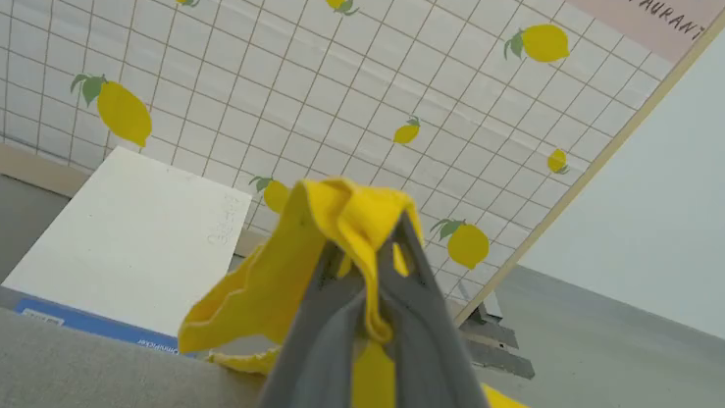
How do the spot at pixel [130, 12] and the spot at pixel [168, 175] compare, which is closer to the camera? the spot at pixel [130, 12]
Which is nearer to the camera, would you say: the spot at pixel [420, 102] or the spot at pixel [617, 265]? the spot at pixel [420, 102]
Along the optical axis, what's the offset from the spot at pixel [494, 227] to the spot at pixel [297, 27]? -215 mm
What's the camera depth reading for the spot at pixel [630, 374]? 1150 mm
